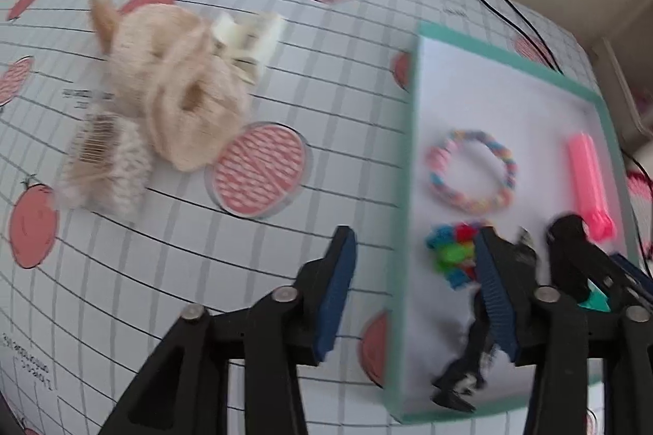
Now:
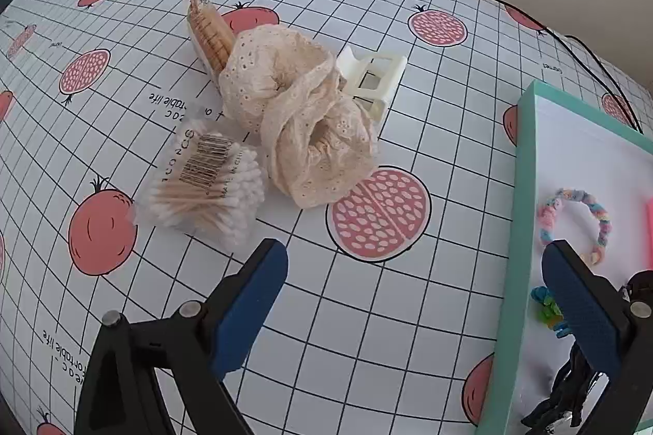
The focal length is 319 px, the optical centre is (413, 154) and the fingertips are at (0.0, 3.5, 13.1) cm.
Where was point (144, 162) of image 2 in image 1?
[60, 153]
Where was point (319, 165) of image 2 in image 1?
[199, 129]
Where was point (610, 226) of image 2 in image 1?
[516, 166]
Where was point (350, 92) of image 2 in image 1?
[229, 56]
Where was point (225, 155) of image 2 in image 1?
[112, 130]
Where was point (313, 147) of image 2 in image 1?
[189, 112]
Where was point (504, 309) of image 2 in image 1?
[395, 262]
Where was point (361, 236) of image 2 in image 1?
[240, 194]
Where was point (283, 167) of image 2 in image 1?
[164, 135]
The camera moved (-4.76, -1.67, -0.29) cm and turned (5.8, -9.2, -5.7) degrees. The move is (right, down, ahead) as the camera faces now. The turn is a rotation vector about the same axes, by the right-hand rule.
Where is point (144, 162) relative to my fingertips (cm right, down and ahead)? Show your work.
Same point in image 1: (60, 153)
Lens distortion: too large to triangulate
Estimated depth ≈ 16.4 cm
Right of the camera ≈ -18.8 cm
Down from the camera ≈ 0.6 cm
Offset = (right, down, depth) − fingertips = (-18.8, 0.6, 16.4) − (0.0, 3.5, 13.1) = (-18.8, -2.9, 3.3) cm
Is that point where the fingertips would close? no
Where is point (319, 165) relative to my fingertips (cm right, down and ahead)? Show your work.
Same point in image 1: (199, 129)
Lens distortion: too large to triangulate
Estimated depth ≈ 19.1 cm
Right of the camera ≈ -5.8 cm
Down from the camera ≈ 0.7 cm
Offset = (right, down, depth) − fingertips = (-5.8, 0.7, 19.1) − (0.0, 3.5, 13.1) = (-5.8, -2.8, 6.0) cm
Is that point where the fingertips would close? no
